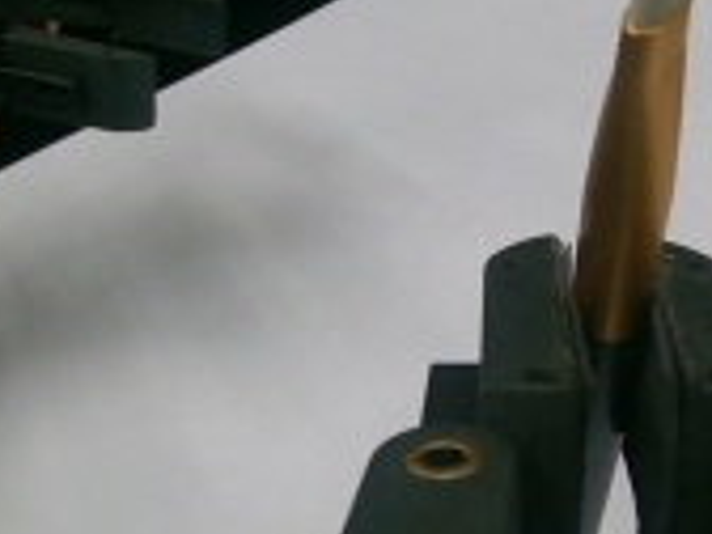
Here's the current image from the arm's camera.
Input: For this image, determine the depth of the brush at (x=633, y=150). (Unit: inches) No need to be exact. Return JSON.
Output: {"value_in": 3}
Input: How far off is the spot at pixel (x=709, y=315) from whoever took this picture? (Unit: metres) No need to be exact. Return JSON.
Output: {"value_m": 0.09}
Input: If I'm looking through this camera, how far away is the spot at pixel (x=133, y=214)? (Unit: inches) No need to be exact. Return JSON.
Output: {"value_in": 17}
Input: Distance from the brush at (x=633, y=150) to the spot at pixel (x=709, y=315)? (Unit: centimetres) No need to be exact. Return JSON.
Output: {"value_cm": 2}
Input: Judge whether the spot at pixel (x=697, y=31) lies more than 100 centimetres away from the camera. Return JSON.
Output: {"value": false}
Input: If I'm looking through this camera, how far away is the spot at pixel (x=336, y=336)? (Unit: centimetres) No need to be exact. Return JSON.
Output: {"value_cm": 32}
